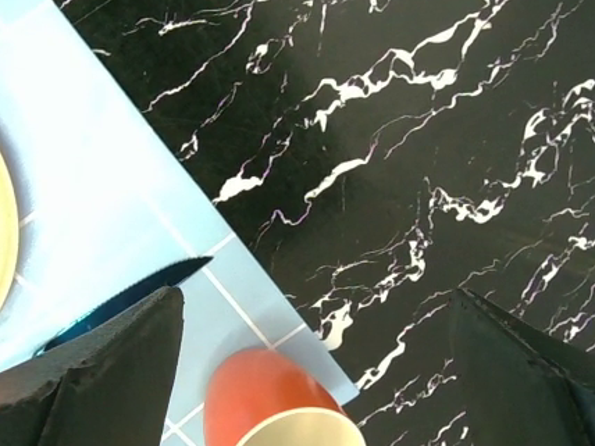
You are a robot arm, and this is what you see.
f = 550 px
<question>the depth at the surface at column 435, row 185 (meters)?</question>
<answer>roughly 0.392 m</answer>
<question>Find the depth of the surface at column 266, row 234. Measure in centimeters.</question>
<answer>roughly 35.8 cm</answer>
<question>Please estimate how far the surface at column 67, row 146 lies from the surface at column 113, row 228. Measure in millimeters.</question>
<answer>roughly 53 mm</answer>
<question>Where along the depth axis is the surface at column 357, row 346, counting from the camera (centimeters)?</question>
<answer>roughly 39.9 cm</answer>
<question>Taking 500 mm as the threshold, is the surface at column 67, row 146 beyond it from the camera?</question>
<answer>no</answer>
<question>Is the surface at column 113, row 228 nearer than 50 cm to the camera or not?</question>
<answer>yes</answer>
